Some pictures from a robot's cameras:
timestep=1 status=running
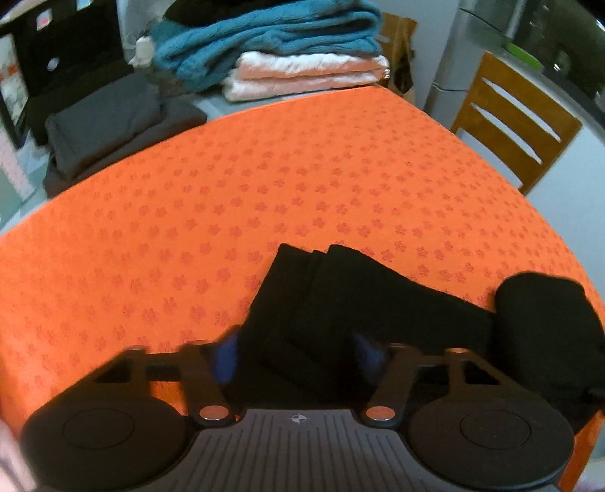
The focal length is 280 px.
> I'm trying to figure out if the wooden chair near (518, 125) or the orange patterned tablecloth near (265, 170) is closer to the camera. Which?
the orange patterned tablecloth
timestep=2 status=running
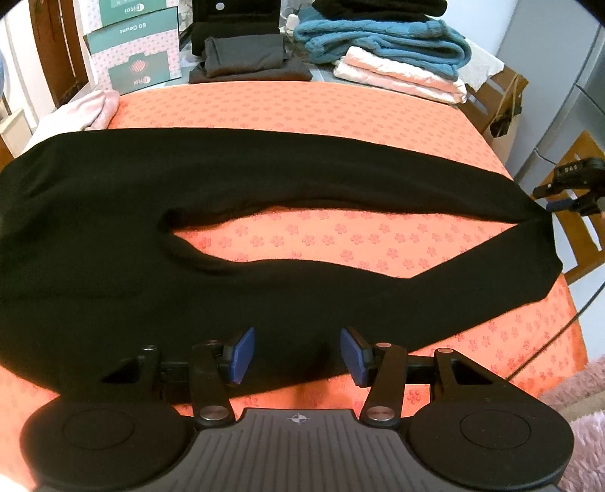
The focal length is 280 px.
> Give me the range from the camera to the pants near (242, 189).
25.7 centimeters
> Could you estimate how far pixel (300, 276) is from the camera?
22.2 centimeters
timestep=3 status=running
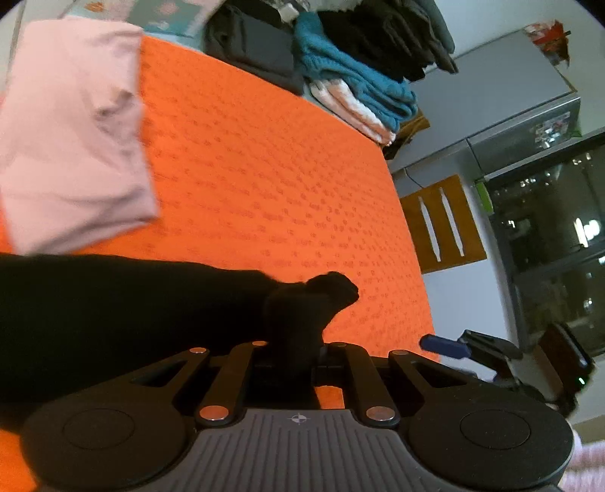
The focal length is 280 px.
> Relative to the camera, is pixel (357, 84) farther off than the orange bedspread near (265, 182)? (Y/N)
Y
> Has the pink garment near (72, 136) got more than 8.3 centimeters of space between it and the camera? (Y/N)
Y
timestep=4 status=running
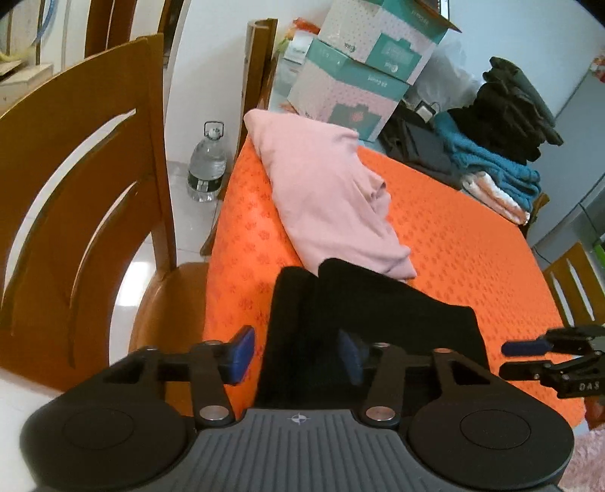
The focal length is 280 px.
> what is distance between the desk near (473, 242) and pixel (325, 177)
34.5 centimeters
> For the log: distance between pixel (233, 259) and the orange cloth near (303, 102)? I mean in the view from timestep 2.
28.7 centimeters
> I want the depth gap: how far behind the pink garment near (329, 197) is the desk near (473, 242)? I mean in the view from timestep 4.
16.9 centimeters
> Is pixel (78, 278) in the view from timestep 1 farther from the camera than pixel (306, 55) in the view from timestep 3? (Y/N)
N
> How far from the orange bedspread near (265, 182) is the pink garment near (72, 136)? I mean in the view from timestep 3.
24.0 centimeters
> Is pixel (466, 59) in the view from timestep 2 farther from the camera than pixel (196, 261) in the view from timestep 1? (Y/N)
Y
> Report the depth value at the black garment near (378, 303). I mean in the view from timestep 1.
17.8 centimeters
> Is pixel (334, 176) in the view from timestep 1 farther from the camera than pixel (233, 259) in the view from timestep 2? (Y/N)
Y
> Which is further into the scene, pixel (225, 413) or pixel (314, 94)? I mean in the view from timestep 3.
pixel (314, 94)
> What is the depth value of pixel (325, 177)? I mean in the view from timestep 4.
29.7 centimeters
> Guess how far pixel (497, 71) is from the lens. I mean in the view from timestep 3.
92.2 centimeters
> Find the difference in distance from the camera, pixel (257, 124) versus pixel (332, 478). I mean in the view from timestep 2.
29.6 centimeters
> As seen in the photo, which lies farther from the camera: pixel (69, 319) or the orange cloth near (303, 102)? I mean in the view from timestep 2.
the orange cloth near (303, 102)
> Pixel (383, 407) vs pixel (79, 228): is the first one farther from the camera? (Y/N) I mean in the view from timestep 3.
N
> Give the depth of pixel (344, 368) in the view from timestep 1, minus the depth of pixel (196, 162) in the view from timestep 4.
-101.0 centimeters
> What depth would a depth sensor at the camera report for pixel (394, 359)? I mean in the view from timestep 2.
9.1 centimeters
